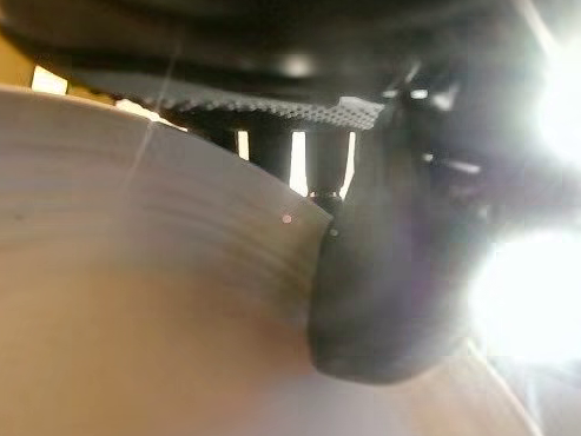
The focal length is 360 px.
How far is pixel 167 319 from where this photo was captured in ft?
0.257

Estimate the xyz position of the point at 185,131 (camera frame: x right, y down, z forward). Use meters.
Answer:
(-0.021, -0.017, 0.074)

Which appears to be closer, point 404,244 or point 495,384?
point 404,244

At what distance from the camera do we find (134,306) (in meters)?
0.077

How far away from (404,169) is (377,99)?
0.015m

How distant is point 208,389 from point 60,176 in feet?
0.173

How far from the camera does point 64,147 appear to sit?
0.229 ft

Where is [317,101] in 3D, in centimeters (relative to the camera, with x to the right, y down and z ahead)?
(0.5, -2.1, 6.6)

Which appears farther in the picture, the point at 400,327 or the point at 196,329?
the point at 196,329

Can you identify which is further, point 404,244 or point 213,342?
point 213,342

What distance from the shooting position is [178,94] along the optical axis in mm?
66

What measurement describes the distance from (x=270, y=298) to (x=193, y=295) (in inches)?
0.70

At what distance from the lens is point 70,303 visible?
7.1 centimetres

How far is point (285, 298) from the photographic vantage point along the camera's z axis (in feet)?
0.278

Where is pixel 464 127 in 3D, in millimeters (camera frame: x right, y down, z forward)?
(25, -13, 51)

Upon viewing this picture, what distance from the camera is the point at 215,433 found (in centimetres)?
7.4

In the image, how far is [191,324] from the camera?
0.264 feet

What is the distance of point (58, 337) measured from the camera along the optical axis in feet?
0.216

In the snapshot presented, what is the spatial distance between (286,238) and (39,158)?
0.051 metres

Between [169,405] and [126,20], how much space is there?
0.215ft

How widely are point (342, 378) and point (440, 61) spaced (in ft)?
0.205
